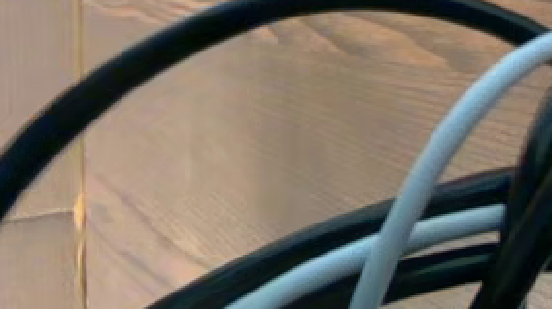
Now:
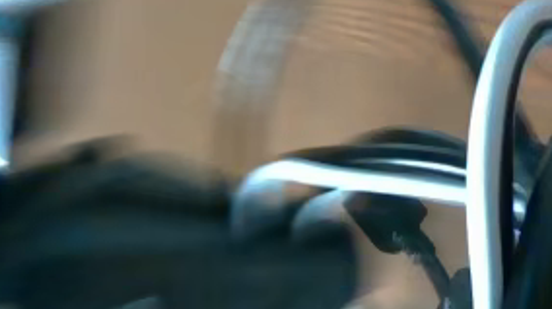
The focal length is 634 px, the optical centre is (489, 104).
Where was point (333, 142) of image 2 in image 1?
hidden
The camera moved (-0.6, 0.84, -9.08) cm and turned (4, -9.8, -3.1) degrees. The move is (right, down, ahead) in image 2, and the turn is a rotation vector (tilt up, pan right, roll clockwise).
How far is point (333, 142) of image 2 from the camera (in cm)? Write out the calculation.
Match in image 1: hidden, so can't triangulate
Depth by eye ≈ 64.8 cm
